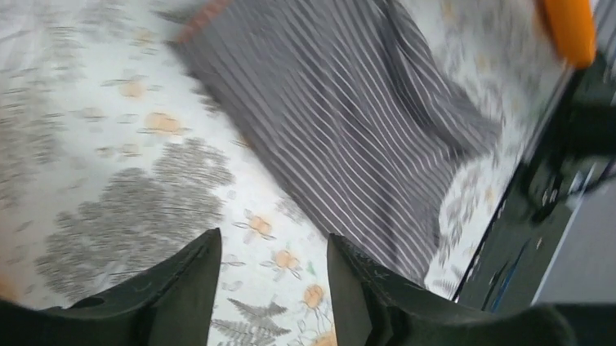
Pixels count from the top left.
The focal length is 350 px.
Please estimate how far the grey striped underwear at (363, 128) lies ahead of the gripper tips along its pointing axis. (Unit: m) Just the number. 0.147
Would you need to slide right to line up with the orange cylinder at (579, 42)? Yes.
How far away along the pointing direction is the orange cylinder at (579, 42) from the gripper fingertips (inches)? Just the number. 10.8
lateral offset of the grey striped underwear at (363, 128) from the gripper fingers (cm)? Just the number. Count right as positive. 6.8
